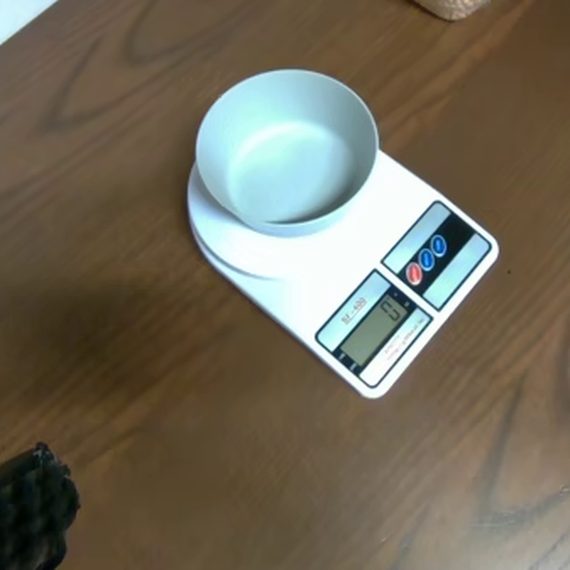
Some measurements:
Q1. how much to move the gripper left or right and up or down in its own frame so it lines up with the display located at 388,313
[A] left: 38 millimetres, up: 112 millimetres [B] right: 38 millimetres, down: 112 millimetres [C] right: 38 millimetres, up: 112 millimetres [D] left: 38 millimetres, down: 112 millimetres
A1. [B]

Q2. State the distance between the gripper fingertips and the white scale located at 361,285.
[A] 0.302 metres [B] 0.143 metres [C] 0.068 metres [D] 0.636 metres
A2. [A]

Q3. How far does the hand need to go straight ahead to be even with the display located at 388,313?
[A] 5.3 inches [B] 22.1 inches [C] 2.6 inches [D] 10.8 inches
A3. [D]

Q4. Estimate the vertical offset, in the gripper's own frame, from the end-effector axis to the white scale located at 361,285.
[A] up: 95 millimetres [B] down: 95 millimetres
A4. [B]

